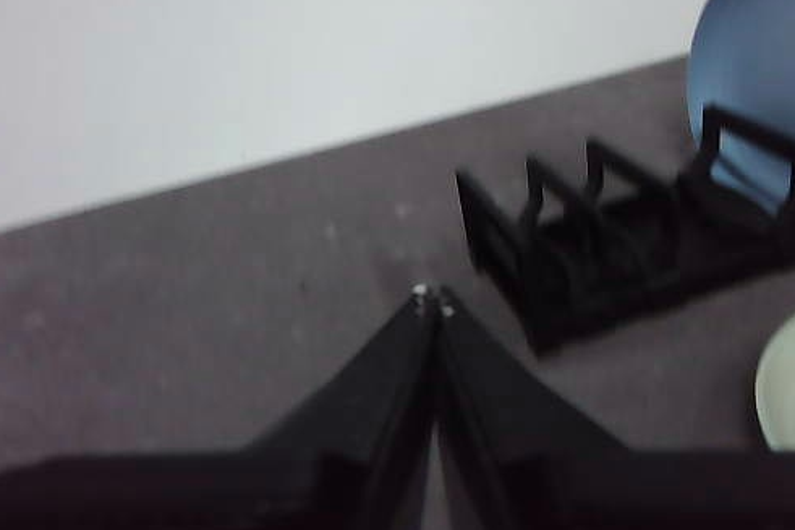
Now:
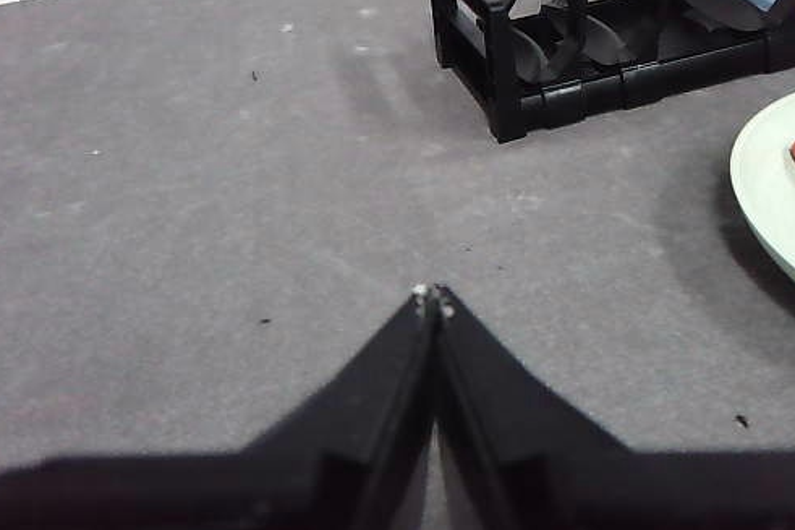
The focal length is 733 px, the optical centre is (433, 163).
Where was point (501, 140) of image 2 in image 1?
[539, 357]
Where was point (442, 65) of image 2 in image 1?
[478, 272]
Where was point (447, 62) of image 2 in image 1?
[482, 270]
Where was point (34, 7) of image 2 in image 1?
[97, 217]
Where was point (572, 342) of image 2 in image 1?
out of view
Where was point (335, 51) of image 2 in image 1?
[376, 257]
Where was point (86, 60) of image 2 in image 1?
[148, 276]
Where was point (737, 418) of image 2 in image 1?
out of view
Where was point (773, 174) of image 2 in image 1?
out of view
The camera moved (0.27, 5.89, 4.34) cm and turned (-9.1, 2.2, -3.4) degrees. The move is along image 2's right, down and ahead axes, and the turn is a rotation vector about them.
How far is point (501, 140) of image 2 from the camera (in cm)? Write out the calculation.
In image 1: (539, 357)
Lens distortion: small
Corrected for the turn = (539, 357) rotated by (9.1, -2.2, 3.4) degrees = (500, 241)
Parallax in y = 241 - 140 = 101 px
Pixels from centre = 241 - 163 = 78 px
Depth = (focal length * move down - pixels from centre * move ahead) / parallax = (733 * 5.89 - 78 * 4.34) / 101 = (4317.37 - 338.52) / 101 = 3978.85 / 101 = 39.4 cm
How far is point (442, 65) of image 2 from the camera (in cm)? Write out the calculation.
In image 1: (478, 272)
Lens distortion: small
Corrected for the turn = (478, 272) rotated by (9.1, -2.2, 3.4) degrees = (446, 156)
Parallax in y = 156 - 65 = 91 px
Pixels from centre = 156 - 163 = -7 px
Depth = (focal length * move down - pixels from centre * move ahead) / parallax = (733 * 5.89 - (-7) * 4.34) / 91 = (4317.37 - (-30.38)) / 91 = 4347.75 / 91 = 47.8 cm
